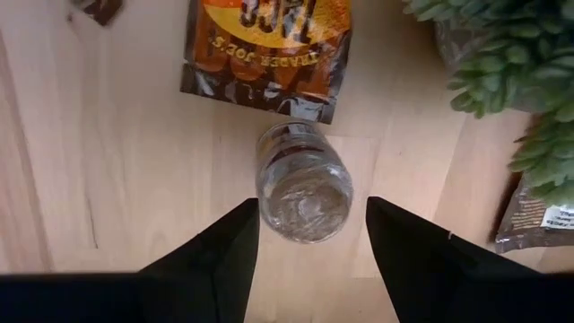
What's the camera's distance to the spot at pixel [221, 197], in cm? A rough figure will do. approximately 17 centimeters
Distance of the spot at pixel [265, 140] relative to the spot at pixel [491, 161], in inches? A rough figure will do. approximately 6 inches
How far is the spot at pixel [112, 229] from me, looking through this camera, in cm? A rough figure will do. approximately 17 centimeters
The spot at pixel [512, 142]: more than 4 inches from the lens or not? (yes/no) yes
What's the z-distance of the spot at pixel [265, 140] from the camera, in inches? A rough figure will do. approximately 6 inches
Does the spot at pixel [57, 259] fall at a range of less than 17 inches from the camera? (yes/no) yes
